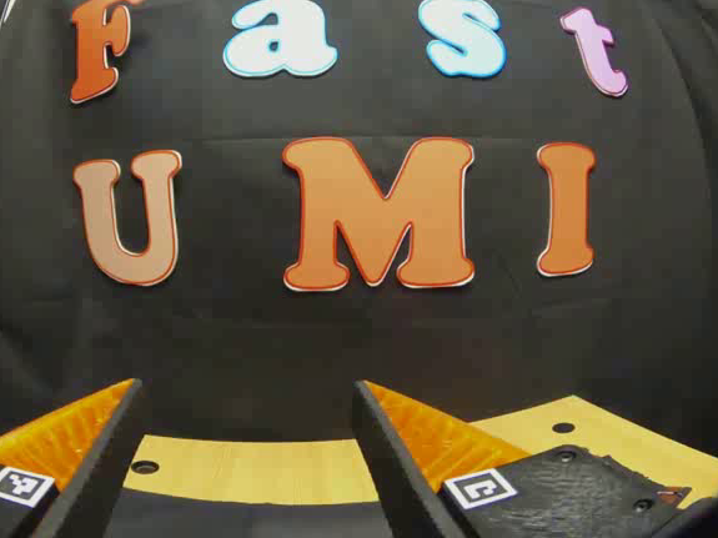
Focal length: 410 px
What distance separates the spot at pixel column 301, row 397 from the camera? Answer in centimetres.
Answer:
78.6 cm
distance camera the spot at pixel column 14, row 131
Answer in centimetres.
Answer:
66.3 cm
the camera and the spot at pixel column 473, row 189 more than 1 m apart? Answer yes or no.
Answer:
no
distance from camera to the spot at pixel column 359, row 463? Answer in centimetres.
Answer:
73.0 cm
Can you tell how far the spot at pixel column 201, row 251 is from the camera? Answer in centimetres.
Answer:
74.2 cm
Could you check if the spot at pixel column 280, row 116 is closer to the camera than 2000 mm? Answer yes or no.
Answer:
yes
